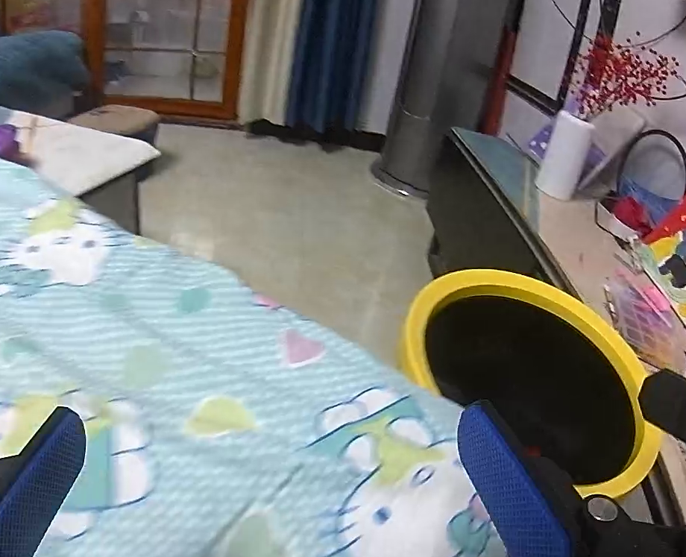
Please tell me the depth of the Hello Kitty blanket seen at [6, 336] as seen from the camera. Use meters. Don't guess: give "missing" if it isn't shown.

Around 0.21 m

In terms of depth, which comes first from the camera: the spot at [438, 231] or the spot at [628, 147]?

The spot at [628, 147]

